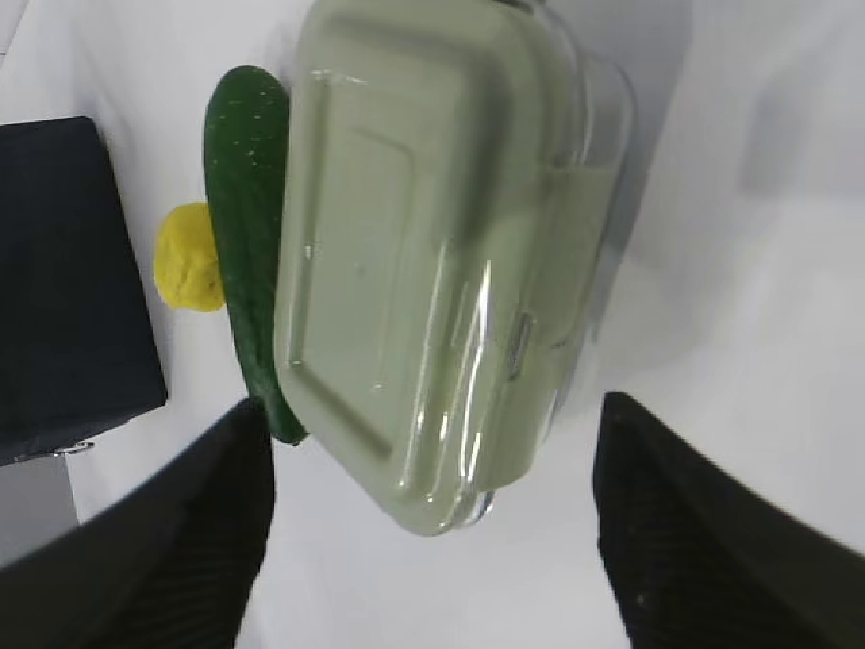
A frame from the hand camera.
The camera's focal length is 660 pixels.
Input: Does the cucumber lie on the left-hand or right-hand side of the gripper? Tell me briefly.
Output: Easy: left.
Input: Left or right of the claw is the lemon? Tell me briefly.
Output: Looks like left.
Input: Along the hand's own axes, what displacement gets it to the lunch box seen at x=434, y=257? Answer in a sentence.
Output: Move the gripper 0.2 cm to the right, 1.9 cm up and 4.3 cm forward.
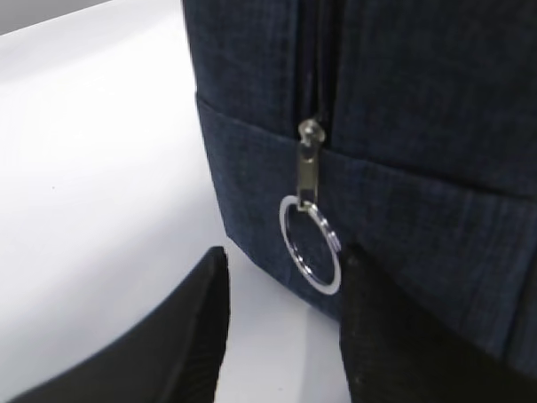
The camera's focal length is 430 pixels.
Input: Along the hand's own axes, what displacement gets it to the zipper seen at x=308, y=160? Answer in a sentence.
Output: Move the gripper 0.7 cm to the right, 3.2 cm up and 0.5 cm forward.
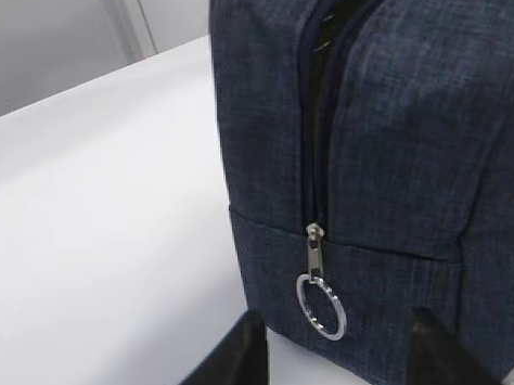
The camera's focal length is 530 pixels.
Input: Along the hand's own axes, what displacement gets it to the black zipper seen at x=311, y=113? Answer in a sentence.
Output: Move the gripper 0.5 cm to the left, 3.6 cm up and 7.9 cm forward.
